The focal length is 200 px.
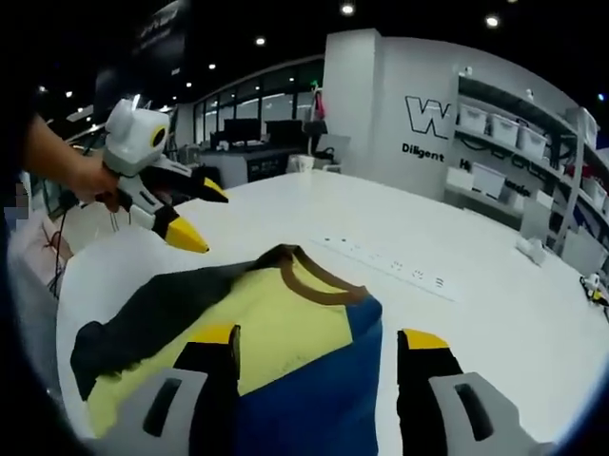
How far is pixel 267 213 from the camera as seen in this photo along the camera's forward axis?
1.634 ft

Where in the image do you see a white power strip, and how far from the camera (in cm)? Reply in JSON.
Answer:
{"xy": [390, 266], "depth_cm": 33.3}

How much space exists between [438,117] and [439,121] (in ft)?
0.16

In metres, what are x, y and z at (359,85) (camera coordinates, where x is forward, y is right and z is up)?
(1.841, 0.519, 1.812)

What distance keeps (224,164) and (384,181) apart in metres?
2.01

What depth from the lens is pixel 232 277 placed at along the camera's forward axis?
10.77 inches

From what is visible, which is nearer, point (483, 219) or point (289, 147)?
point (483, 219)

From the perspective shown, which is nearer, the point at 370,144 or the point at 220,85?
the point at 370,144

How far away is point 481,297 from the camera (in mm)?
255

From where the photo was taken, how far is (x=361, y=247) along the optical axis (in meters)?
0.38

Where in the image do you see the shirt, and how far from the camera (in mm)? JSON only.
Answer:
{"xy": [275, 303], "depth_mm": 244}

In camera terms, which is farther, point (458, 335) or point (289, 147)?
point (289, 147)

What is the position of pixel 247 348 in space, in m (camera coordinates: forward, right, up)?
(0.182, -0.071, -0.117)

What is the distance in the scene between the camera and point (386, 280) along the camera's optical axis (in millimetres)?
299

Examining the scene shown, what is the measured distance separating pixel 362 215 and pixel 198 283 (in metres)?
0.42

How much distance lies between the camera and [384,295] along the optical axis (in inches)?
10.62

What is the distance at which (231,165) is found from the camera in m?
2.07

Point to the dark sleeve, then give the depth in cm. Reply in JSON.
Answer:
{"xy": [152, 313], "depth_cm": 18.9}

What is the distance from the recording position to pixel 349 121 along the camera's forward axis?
210.6 centimetres

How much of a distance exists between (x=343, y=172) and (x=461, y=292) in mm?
2330
